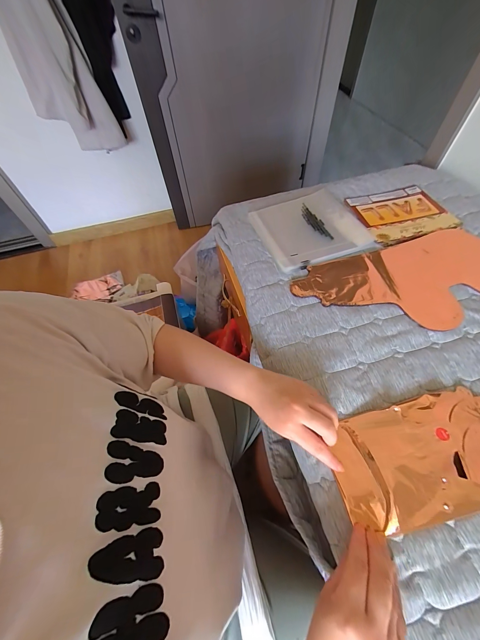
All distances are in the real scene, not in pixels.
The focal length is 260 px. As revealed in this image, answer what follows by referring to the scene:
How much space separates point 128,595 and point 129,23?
1.269m

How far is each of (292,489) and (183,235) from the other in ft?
5.001

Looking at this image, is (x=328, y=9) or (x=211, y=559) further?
(x=328, y=9)

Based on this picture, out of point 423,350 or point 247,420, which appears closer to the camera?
point 423,350

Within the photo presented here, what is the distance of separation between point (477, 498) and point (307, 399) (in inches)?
8.50

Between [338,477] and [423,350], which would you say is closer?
[338,477]

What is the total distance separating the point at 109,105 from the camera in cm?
101.2

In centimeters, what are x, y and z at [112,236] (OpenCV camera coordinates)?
(-77.3, -50.5, 155.0)

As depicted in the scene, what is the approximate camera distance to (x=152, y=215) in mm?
1553

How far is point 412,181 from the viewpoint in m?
0.649

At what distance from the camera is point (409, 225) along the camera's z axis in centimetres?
56.0

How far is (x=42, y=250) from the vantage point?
1509mm

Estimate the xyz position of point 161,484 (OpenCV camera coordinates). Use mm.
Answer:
(-80, 168, 261)

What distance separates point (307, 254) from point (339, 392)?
27.7 centimetres

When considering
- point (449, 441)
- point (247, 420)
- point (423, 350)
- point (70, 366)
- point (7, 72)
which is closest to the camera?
point (70, 366)

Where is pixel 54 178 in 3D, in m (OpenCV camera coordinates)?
(-0.946, -0.722, 1.304)

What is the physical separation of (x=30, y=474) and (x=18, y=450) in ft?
0.061

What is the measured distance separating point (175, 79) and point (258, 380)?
46.49 inches

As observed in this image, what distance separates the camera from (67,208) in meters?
1.425

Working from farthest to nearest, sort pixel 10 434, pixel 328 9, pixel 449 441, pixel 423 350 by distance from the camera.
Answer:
pixel 328 9, pixel 423 350, pixel 449 441, pixel 10 434

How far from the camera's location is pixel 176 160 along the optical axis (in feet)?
4.356

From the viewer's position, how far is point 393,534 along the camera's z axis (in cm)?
29.0

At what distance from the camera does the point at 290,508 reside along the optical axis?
1.296 feet
